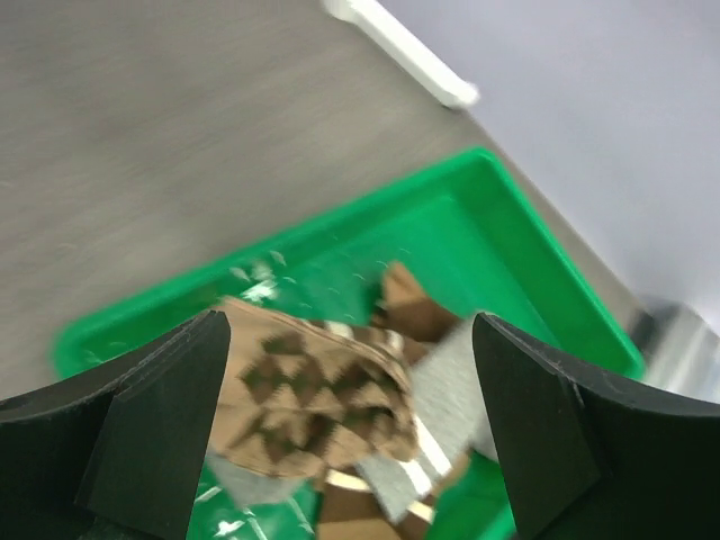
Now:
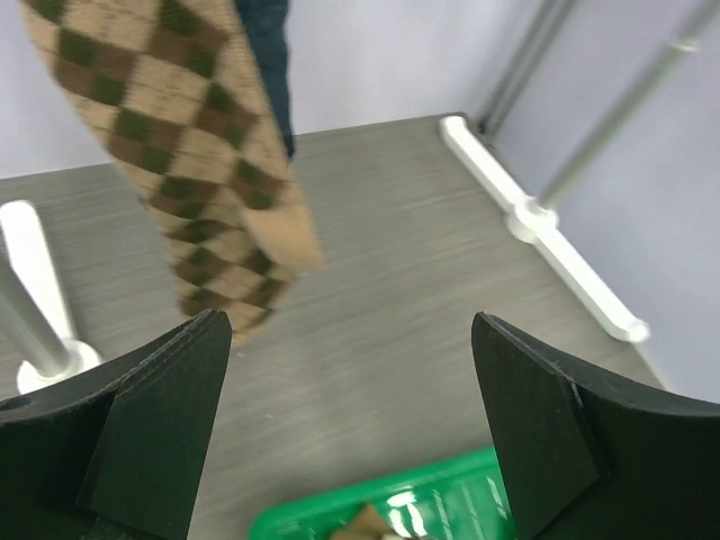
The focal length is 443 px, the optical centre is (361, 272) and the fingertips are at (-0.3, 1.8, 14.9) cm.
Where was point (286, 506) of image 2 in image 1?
[96, 310]
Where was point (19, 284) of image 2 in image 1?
out of view
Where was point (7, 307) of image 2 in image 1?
out of view
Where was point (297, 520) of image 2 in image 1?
[111, 324]
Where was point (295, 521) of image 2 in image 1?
[108, 325]
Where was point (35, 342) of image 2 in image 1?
out of view
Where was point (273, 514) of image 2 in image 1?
[82, 322]
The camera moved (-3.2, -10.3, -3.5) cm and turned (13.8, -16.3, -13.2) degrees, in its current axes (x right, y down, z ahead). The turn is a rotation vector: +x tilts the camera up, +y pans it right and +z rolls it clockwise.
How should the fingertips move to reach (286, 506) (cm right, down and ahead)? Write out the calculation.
Same point in image 1: (96, 310)
Lens distortion: small
Without the rotation = (96, 310) rotated by (-13.8, 16.3, 13.2) degrees = (227, 366)
Parallax in y = 366 - 506 = -140 px
Pixels from centre = 366 - 272 = 94 px
Depth = (focal length · move down - pixels from centre · move ahead) / parallax = (443 · (-10.3) - 94 · (-3.5)) / (-140) = (-4562.9 - (-329)) / (-140) = -4233.9 / (-140) = 30.2 cm
Right of the camera ≈ -5.2 cm
Down from the camera ≈ 16.1 cm
Offset = (right, down, depth) - fingertips = (-5.2, 16.1, 30.2) - (-0.3, 1.8, 14.9) = (-4.9, 14.3, 15.3) cm
Between the fingers? no
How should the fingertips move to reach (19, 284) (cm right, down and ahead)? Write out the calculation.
Same point in image 1: out of view, so can't triangulate
Depth by eye ≈ 24.7 cm
Right of the camera ≈ -19.3 cm
Down from the camera ≈ 0.7 cm
Offset = (right, down, depth) - fingertips = (-19.3, 0.7, 24.7) - (-0.3, 1.8, 14.9) = (-19.0, -1.1, 9.8) cm
Between the fingers? no
